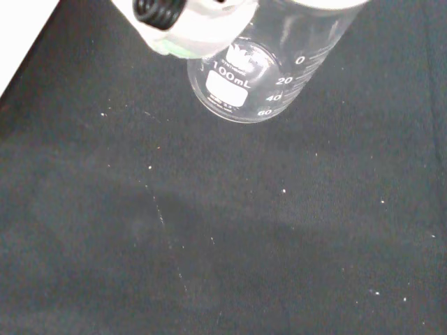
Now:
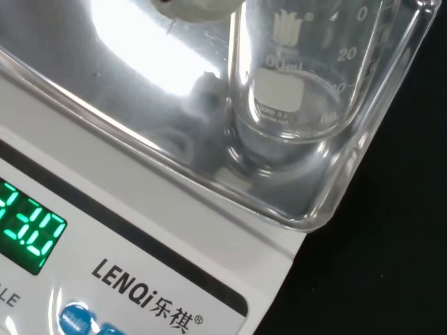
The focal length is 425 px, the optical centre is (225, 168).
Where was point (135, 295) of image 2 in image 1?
out of view
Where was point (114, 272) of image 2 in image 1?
out of view
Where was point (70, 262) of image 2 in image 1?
out of view
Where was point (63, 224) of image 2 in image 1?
out of view
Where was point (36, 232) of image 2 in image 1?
out of view
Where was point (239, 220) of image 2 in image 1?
out of view
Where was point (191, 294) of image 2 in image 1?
out of view
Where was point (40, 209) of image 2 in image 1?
out of view
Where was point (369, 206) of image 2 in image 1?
out of view
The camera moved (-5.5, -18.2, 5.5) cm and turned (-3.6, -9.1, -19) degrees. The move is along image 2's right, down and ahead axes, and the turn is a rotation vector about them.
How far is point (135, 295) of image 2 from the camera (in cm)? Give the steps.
In image 1: out of view, so can't triangulate
Estimated depth: about 16.3 cm
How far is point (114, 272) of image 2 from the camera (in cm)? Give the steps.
In image 1: out of view, so can't triangulate
Estimated depth: about 16.5 cm
